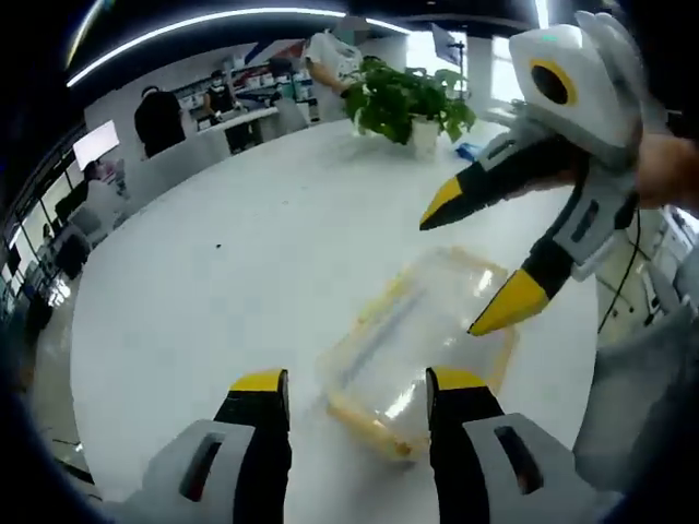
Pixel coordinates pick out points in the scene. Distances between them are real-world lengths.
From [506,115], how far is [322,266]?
3.87 metres

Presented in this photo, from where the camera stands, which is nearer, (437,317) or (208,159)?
(437,317)

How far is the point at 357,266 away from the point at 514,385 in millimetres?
246

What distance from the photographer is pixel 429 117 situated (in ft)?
1.69

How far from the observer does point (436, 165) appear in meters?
0.56

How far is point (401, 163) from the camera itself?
57.1 cm

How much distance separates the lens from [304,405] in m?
0.18

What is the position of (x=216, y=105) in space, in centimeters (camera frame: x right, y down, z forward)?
(-230.2, -258.0, 262.7)

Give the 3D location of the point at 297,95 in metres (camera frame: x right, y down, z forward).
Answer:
(-1.047, -2.953, 3.231)

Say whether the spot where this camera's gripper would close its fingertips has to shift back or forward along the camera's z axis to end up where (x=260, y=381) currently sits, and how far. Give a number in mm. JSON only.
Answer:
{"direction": "back", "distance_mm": 34}

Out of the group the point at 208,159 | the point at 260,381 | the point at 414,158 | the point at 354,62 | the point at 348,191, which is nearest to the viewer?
the point at 260,381

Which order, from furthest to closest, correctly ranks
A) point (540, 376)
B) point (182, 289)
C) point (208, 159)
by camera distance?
1. point (208, 159)
2. point (182, 289)
3. point (540, 376)

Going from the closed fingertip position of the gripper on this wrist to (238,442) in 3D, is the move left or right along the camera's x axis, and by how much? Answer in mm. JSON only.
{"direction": "left", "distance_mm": 33}

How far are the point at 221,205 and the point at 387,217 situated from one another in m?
0.39

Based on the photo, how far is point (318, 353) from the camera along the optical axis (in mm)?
224

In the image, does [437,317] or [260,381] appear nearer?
[260,381]

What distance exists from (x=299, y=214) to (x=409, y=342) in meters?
0.29

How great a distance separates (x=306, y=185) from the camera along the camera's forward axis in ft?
1.64

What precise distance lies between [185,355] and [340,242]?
274 millimetres

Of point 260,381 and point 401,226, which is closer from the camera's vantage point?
point 260,381

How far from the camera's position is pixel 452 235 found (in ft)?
1.14

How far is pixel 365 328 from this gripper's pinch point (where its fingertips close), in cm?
12.1

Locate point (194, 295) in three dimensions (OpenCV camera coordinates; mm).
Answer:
(-242, 50, 283)

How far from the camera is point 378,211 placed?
40.2 centimetres

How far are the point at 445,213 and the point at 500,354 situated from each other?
6.59 inches

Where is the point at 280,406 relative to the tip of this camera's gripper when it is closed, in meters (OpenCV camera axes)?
(-0.028, 0.008, -0.048)

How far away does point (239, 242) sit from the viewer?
0.36 metres
